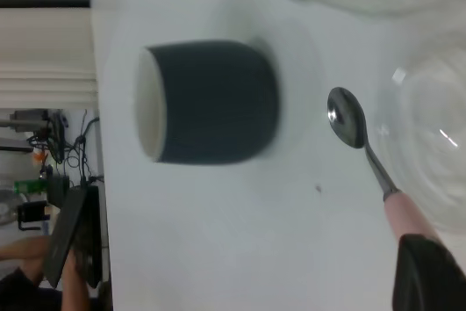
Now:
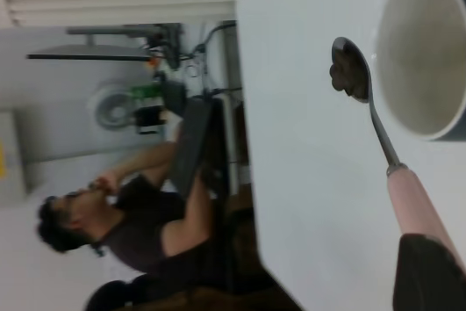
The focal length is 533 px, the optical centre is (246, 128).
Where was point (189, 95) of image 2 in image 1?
[70, 186]
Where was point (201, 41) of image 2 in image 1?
[81, 133]
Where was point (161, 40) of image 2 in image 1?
[47, 134]
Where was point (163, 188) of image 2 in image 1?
[41, 284]
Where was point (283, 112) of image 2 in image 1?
[128, 183]
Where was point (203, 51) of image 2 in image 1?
[82, 142]
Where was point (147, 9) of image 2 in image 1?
[15, 95]
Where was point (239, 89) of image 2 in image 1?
hidden
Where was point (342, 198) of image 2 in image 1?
[164, 250]
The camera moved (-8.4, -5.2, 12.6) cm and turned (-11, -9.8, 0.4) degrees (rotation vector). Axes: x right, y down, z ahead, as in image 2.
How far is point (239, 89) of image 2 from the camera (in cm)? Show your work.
Same point in image 1: hidden, so can't triangulate
Depth: about 128.8 cm
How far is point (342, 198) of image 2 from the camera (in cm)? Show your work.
Same point in image 1: (164, 250)
Lens distortion: small
Corrected for the turn = (164, 250) rotated by (11, 9.8, -0.4) degrees = (257, 145)
Shift in x = 257 - 342 = -85 px
Pixels from centre = 257 - 246 = 11 px
Depth = (focal length * move right - pixels from centre * move ahead) / shift = (533 * (-8.4) - 11 * 12.6) / (-85) = (-4477.2 - 138.6) / (-85) = -4615.8 / (-85) = 54.3 cm
